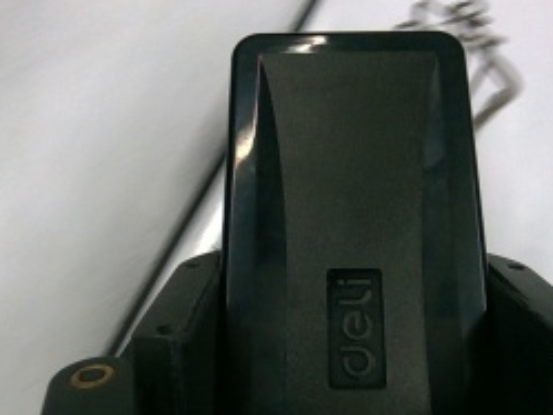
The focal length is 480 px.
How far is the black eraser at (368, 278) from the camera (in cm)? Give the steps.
Physical size ≈ 4.2 cm
Endpoints: (227, 278), (483, 278)
Size in the image = 483 − 227 = 256 px
Distance from the camera = focal length × physical size / size in the image = 480 × 4.2 / 256 = 7.9 cm
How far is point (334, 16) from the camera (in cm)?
13.8
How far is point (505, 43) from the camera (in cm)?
13.4
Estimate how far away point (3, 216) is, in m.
0.131
